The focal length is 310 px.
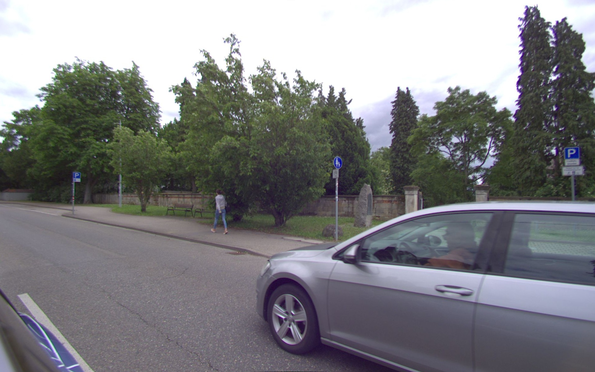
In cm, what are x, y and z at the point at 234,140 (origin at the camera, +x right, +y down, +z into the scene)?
(-238, -175, 1251)

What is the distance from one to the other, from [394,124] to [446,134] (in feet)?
40.4

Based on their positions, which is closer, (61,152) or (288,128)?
(288,128)

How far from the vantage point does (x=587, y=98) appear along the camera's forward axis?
88.2 feet

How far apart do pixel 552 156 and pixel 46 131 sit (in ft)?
173

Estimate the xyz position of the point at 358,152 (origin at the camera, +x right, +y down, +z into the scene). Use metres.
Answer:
(4.01, -1.91, 19.00)

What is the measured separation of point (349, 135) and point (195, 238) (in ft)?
36.7

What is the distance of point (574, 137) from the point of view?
95.6 feet

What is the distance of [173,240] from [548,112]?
31.3 metres

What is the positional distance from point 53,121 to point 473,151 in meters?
50.4

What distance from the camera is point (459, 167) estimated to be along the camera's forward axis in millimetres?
41901

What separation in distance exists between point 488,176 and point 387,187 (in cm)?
2438

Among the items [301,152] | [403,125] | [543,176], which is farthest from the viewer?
[403,125]

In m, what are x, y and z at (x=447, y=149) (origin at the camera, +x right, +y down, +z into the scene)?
(21.07, -4.69, 42.29)

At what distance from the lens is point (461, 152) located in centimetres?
4207

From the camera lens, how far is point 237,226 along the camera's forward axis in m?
15.0

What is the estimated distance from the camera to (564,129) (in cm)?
2883

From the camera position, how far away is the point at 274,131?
11.3 metres

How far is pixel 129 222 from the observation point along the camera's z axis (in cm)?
1893

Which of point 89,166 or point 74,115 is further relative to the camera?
point 89,166

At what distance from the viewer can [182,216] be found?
76.0 ft

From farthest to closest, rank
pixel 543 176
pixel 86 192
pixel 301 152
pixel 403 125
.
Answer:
1. pixel 403 125
2. pixel 86 192
3. pixel 543 176
4. pixel 301 152

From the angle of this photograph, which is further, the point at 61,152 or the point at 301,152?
the point at 61,152
